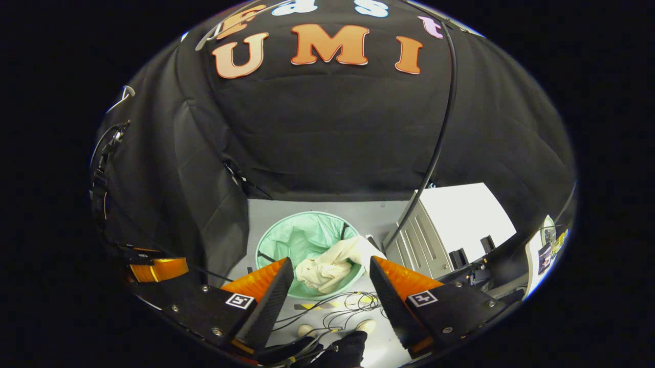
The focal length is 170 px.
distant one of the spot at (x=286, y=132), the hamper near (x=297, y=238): the spot at (x=286, y=132)
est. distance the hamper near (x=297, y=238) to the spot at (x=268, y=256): 215 millimetres
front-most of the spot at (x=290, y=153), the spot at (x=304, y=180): the spot at (x=290, y=153)
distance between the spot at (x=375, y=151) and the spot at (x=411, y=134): 293 millimetres
